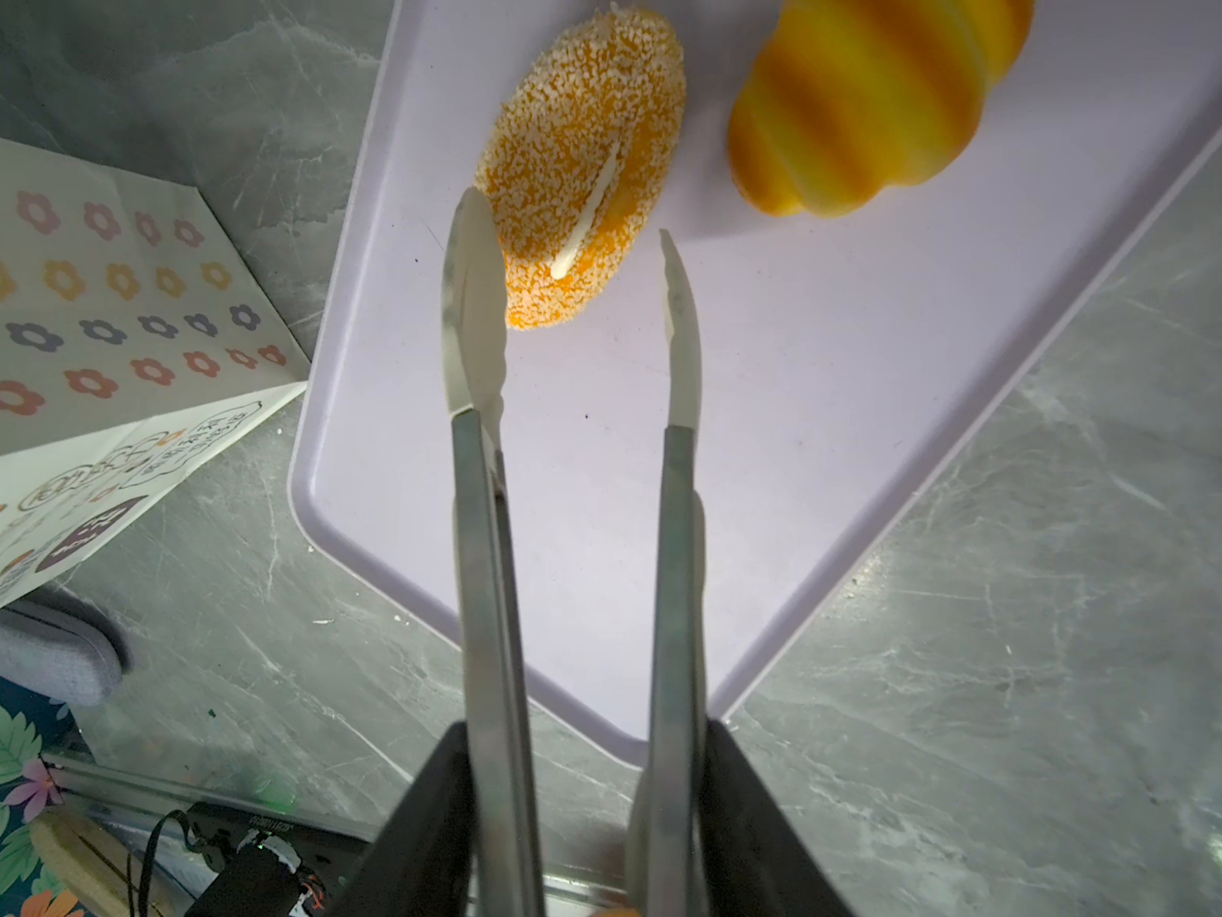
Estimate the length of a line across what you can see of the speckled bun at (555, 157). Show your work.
Real size ≈ 6.2 cm
Edges: (492, 131), (657, 200)
Size in pixels = √((657 − 492)² + (200 − 131)²) = 179 px
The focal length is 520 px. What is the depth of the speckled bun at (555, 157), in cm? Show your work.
Distance = focal length × real size / size in pixels = 520 × 6.2 / 179 = 18.0 cm
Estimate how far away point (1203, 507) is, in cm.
18.9
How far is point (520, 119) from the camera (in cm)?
17.6
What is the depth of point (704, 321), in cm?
21.8
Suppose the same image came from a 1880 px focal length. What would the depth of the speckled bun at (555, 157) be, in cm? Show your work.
Distance = focal length × real size / size in pixels = 1880 × 6.2 / 179 = 65.1 cm
